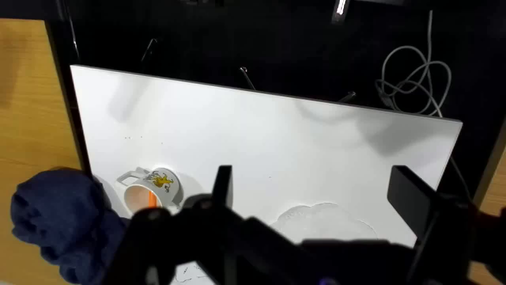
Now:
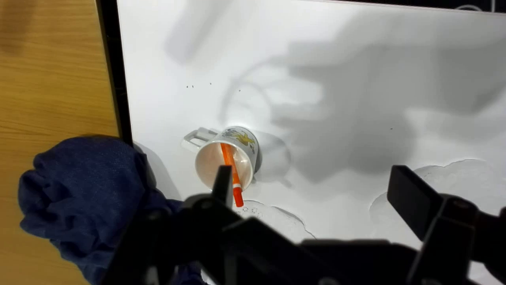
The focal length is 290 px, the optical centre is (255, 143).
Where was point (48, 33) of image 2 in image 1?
[27, 95]
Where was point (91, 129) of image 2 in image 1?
[61, 163]
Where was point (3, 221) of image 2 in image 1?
[1, 226]
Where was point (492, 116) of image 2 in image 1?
[337, 172]
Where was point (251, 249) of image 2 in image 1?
on the gripper
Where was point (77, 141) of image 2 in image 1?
[48, 174]
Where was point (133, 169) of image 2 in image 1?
[88, 197]
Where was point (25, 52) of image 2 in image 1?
[12, 106]
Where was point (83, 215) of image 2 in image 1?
[52, 229]
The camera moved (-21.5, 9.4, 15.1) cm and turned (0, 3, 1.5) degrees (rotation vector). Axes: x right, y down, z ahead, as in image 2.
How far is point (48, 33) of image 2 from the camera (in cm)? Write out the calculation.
Same point in image 1: (27, 95)
Lens distortion: small
With the camera's turn undone = (27, 95) rotated by (0, -3, -1.5) degrees = (0, 99)
Shift in y = 99 − 33 = 66 px
Pixels from centre = 99 − 143 = -44 px
Depth = (focal length × move down − pixels from centre × move ahead) / shift = (290 × 9.4 − (-44) × 15.1) / 66 = (2726 − (-664.4)) / 66 = 3390.4 / 66 = 51.4 cm
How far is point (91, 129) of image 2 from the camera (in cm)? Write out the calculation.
Same point in image 1: (61, 163)
Lens distortion: small
With the camera's turn undone = (61, 163) rotated by (0, -3, -1.5) degrees = (39, 169)
Shift in x = 39 − 91 = -52 px
Pixels from centre = 39 − 255 = -216 px
Depth = (focal length × move right − pixels from centre × move ahead) / shift = (290 × (-21.5) − (-216) × 15.1) / (-52) = (-6235 − (-3261.6)) / (-52) = -2973.4 / (-52) = 57.2 cm
